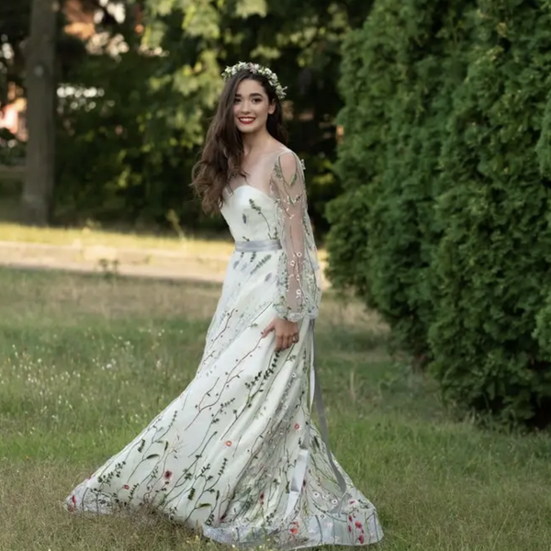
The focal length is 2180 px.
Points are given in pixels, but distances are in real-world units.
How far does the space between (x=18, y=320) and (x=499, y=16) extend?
7.01 m

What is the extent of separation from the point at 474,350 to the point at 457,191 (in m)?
0.97

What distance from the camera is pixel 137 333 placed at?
17763 mm

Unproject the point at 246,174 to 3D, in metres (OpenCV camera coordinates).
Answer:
(-0.12, -0.40, 8.74)

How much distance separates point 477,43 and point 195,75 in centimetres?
1980

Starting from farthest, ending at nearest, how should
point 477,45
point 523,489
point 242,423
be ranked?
point 477,45 → point 523,489 → point 242,423

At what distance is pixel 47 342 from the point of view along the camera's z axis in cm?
1654

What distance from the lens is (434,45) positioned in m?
15.8

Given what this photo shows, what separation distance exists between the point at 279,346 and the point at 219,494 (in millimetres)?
625

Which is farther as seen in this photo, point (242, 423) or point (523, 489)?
point (523, 489)

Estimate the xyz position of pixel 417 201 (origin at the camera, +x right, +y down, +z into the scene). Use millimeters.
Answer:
(997, -519, 15340)

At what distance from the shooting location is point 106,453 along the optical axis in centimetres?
1131

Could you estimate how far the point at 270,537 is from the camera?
847 centimetres

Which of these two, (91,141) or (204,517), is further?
(91,141)

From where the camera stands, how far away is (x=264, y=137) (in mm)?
8867

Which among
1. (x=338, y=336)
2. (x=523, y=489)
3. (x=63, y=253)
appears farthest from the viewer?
(x=63, y=253)

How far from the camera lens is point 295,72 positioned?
124ft

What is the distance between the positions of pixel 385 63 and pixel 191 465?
30.7 ft

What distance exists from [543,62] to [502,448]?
2.18 meters

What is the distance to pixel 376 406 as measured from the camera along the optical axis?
14.3 metres

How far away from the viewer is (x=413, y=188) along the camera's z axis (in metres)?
15.3

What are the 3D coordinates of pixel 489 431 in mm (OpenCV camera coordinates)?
(1274, 929, 13030)

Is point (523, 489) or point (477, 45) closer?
point (523, 489)
